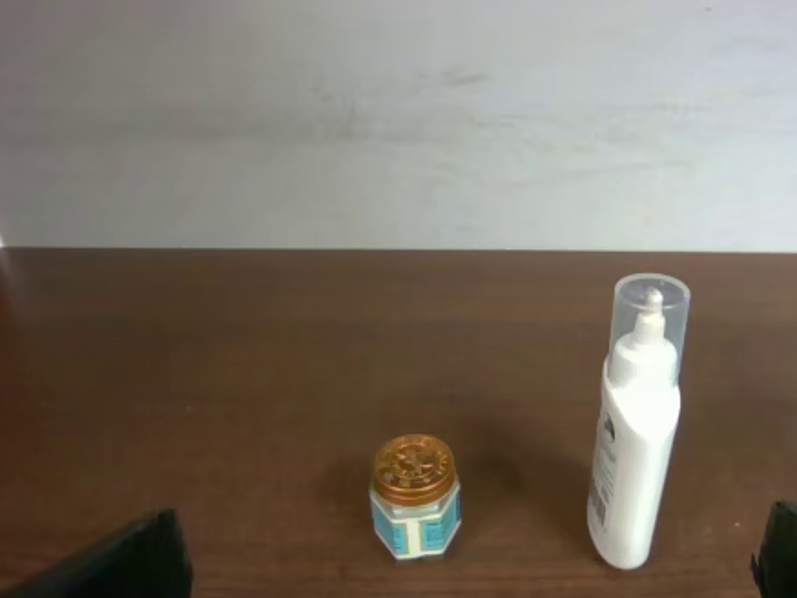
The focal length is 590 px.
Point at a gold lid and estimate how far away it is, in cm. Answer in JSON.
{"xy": [414, 474], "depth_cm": 27.3}
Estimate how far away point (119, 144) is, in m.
0.595
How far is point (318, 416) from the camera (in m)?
0.394
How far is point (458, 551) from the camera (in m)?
0.296
